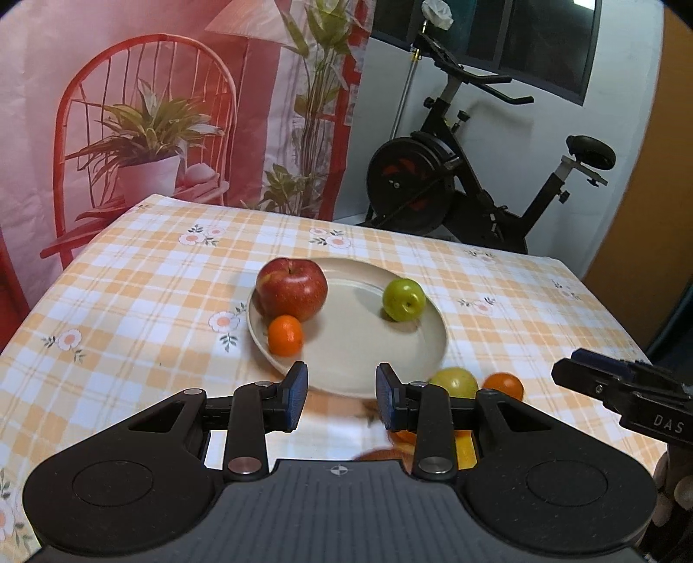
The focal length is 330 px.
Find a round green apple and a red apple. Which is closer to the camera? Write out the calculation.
Round green apple: pixel (403, 296), depth ≈ 32.1 cm
Red apple: pixel (289, 286), depth ≈ 27.5 cm
Depths: 27.5 < 32.1
Closer to the camera: red apple
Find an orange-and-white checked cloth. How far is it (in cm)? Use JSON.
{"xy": [143, 319], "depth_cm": 28.1}
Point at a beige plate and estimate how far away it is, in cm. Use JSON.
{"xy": [350, 337], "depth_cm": 31.4}
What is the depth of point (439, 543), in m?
0.038
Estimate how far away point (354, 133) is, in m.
1.451
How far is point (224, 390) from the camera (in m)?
0.243
